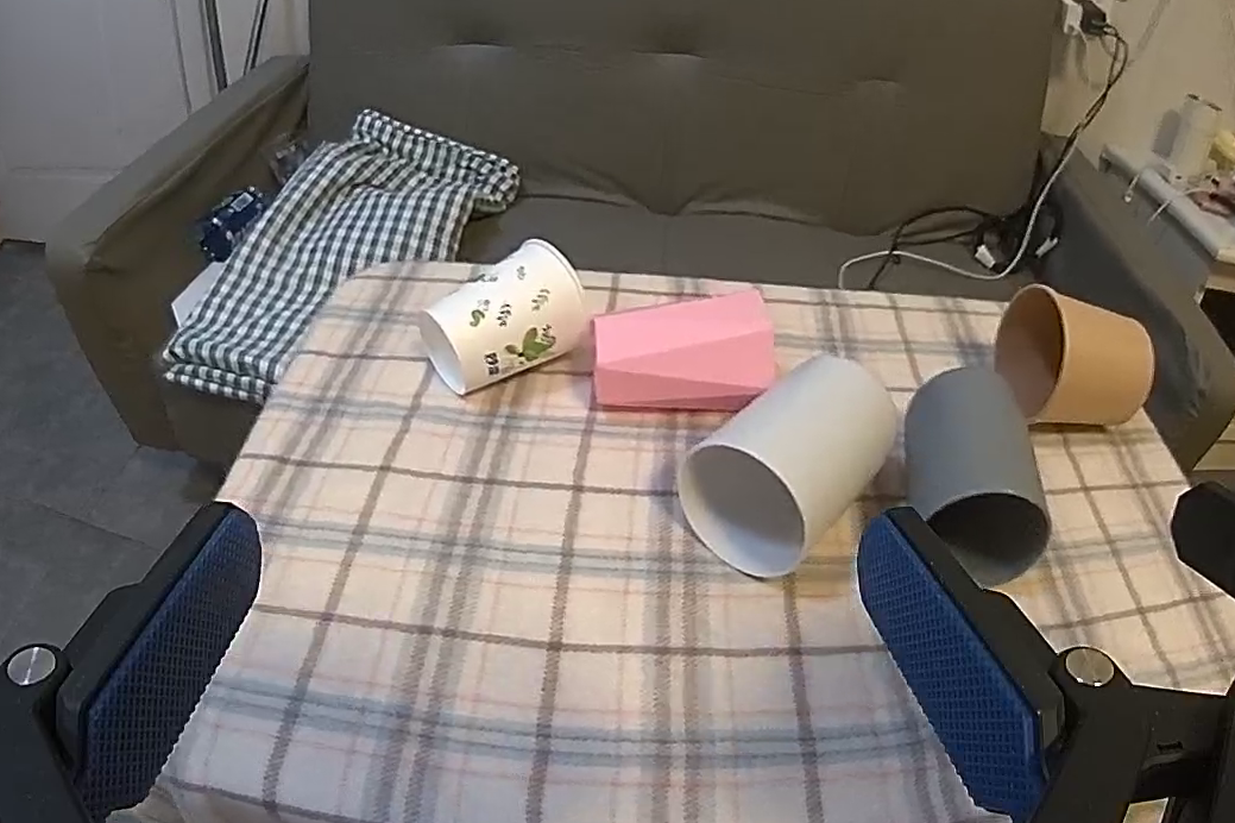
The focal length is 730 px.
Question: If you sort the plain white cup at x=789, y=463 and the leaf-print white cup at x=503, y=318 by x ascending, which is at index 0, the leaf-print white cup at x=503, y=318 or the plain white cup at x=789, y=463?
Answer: the leaf-print white cup

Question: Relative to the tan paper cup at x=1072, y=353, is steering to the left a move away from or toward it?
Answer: away from

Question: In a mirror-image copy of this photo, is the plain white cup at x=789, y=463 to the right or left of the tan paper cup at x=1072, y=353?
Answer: right

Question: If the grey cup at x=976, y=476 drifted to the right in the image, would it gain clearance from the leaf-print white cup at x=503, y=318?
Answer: yes

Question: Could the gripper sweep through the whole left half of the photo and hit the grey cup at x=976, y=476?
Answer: no

